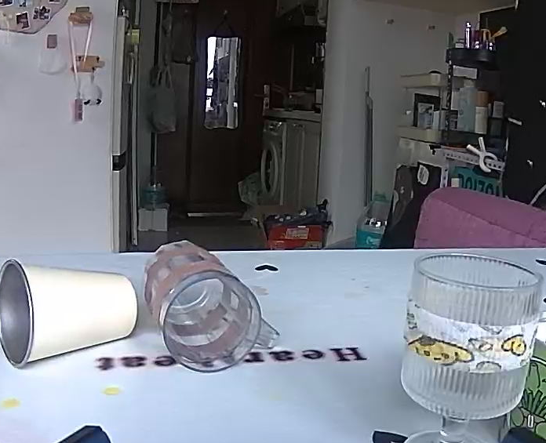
Input: Along the optical axis, what's the offset from the point at (13,414) to the point at (489,106)? Roughly is fine. Answer in a sentence.
Output: From the camera, the point at (489,106) is more distant than the point at (13,414) by 1.4 metres.
Input: what is distance between the point at (121,187) and the point at (489,106)
Roughly is fine. Reply in plain English.
Output: Straight-line distance, the point at (121,187) to the point at (489,106): 1.8 metres.
Input: Depth reading at the point at (205,335)? Roughly is fine. Answer in a sentence.
Output: The point at (205,335) sits 0.4 metres from the camera.
Input: Distance of the point at (121,187) from the lens? Roughly is fine. Answer in a sentence.
Output: The point at (121,187) lies at roughly 2.8 metres from the camera.
Input: What distance separates the point at (391,280) from the camera? Roughly is fine. Answer in a sentence.
Output: From the viewpoint of this photo, the point at (391,280) is 0.7 metres away.
